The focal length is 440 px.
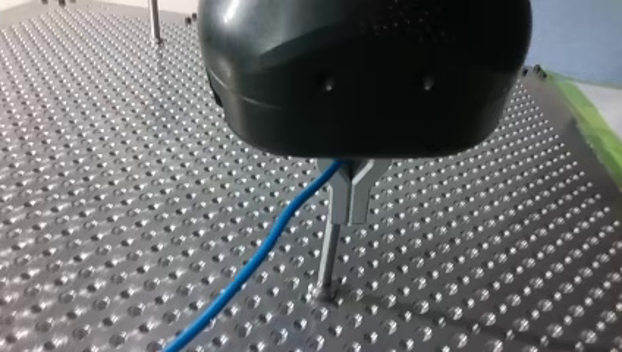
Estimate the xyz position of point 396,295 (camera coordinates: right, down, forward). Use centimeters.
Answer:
(5.0, 6.6, 27.7)

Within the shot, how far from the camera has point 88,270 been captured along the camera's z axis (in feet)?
0.88

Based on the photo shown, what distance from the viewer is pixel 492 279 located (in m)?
0.30

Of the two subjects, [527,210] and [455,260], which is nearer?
[455,260]

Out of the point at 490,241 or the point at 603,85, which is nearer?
the point at 490,241

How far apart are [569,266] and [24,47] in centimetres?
62.8

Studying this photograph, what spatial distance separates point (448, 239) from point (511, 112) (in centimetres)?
29.4

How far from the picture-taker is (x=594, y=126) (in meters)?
0.54

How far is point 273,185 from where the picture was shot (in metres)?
0.36

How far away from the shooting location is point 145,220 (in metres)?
0.31

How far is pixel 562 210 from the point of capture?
0.38 meters

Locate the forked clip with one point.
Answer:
(351, 194)

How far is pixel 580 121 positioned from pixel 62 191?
56.3 centimetres

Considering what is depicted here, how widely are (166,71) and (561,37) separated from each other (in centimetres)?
61.3

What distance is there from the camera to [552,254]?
12.91 inches

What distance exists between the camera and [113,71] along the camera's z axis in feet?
1.70

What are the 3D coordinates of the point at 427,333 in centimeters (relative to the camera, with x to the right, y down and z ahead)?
(6.4, 8.2, 25.5)

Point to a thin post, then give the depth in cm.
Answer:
(329, 257), 25.5 cm

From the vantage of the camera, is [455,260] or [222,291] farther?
[455,260]
